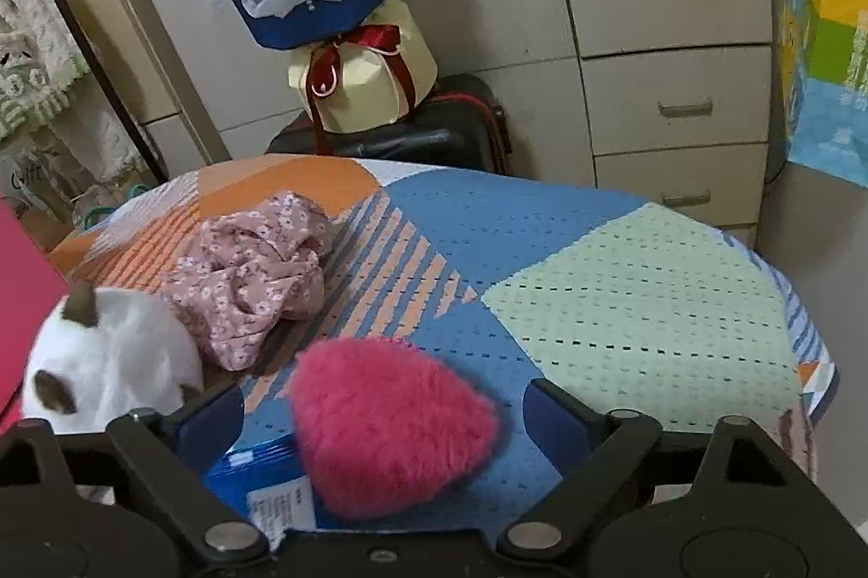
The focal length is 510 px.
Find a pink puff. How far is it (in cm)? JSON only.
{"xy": [388, 424], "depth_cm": 14.2}
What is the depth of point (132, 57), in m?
1.01
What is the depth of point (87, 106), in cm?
102.3
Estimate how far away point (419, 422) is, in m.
0.14
